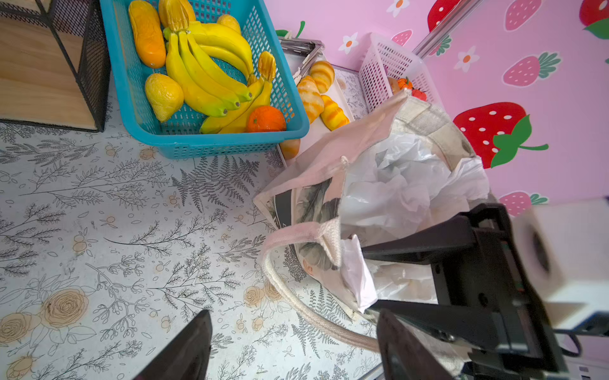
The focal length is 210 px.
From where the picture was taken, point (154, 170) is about 13.3 inches away.
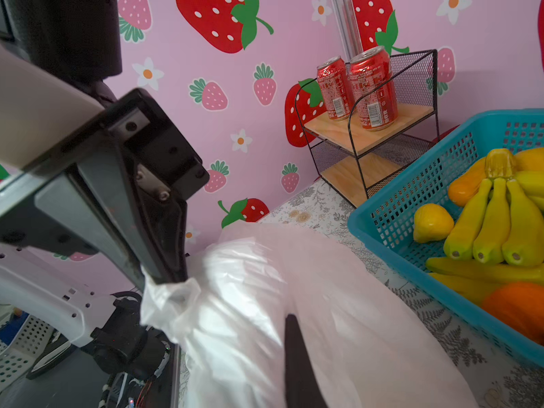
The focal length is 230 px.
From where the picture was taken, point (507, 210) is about 12.5 inches away.
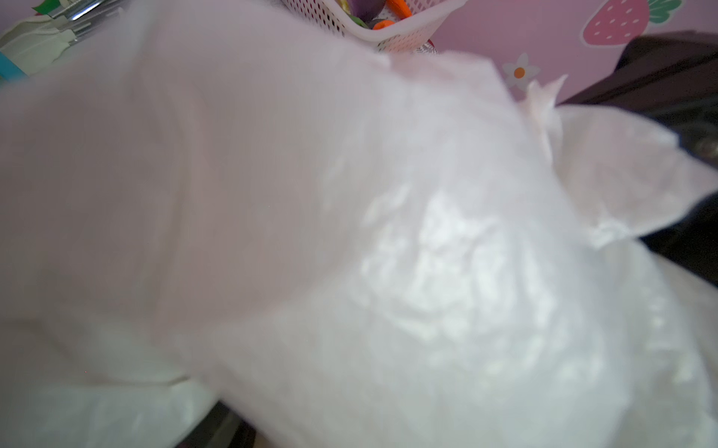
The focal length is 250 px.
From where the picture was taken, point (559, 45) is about 16.2 inches away.
